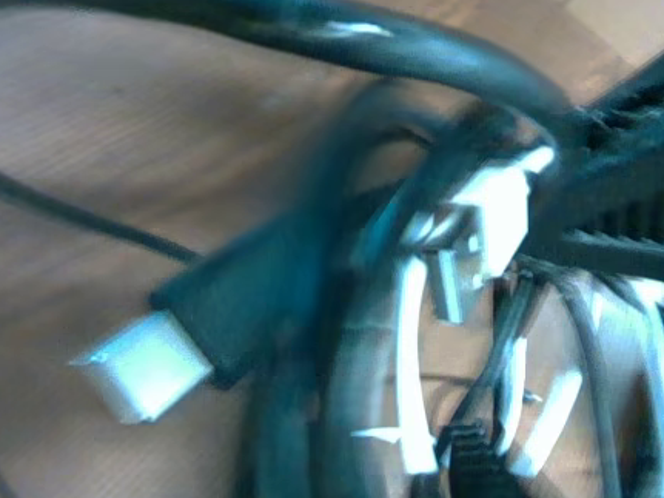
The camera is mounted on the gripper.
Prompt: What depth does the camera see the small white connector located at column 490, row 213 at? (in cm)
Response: 10.4 centimetres.

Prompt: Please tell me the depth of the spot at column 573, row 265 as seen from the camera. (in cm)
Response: 11.1 centimetres.

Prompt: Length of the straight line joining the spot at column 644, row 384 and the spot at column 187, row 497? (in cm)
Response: 39.7 centimetres.

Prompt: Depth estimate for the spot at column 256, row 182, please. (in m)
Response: 0.406 metres.

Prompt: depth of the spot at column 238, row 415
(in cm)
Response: 31.9 centimetres.

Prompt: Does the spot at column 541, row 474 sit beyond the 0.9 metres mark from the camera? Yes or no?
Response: No.

